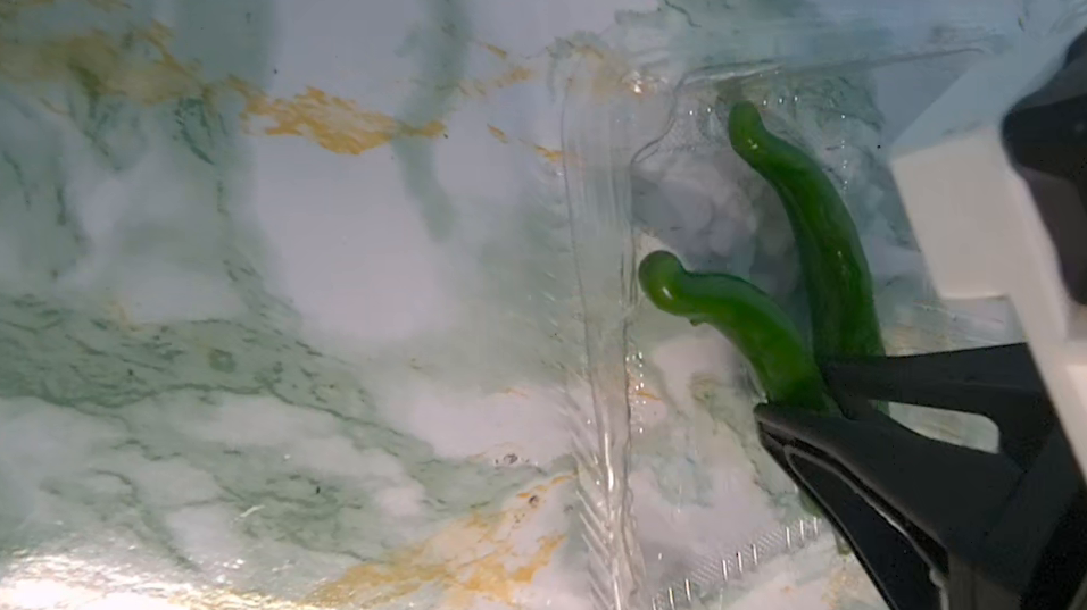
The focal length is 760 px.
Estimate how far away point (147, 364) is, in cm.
15.0
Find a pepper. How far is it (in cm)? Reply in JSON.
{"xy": [708, 297], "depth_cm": 20.0}
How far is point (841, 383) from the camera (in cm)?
20.7
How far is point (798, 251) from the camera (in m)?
0.229
